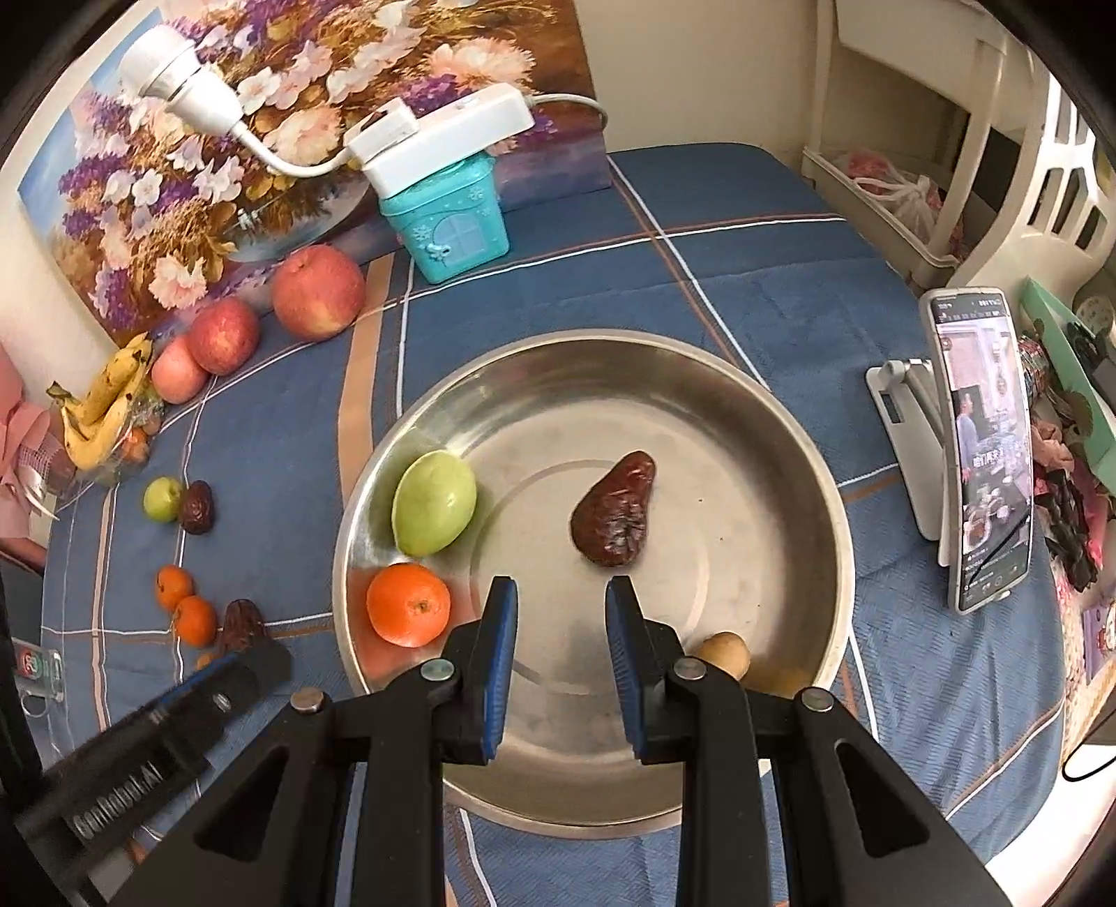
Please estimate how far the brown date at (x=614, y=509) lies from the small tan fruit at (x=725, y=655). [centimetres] 7.5 cm
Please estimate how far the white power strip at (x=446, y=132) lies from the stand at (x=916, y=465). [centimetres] 33.6 cm
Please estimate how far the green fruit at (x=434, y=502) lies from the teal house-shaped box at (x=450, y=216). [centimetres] 19.5 cm
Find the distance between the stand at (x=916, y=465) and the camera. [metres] 0.172 m
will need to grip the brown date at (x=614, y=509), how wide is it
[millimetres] 30 mm
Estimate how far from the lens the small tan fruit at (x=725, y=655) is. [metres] 0.149 m
